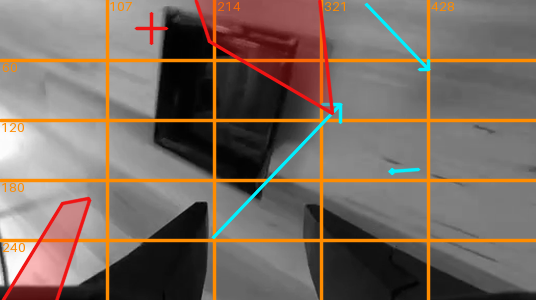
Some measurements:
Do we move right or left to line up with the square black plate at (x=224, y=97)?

Left

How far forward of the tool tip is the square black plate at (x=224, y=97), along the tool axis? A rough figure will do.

Around 5 cm

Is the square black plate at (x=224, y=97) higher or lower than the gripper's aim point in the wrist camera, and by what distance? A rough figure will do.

3 cm up

